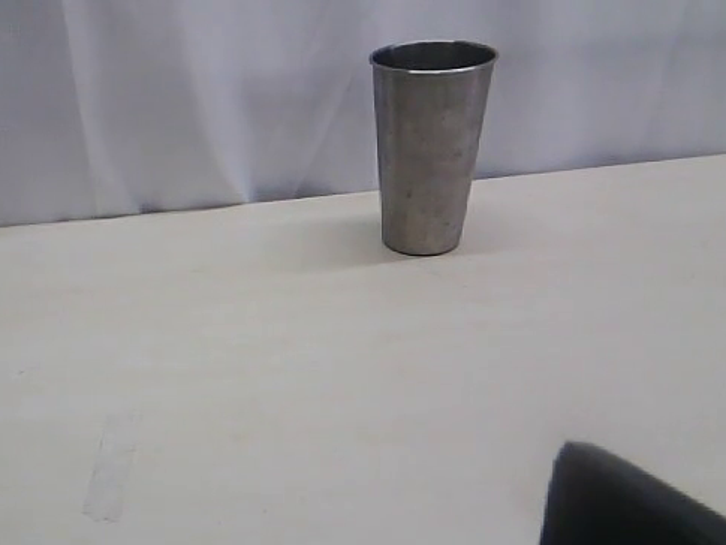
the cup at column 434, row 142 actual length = 15.9 centimeters.
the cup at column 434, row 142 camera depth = 50.9 centimeters.
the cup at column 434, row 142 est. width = 7.1 centimeters.
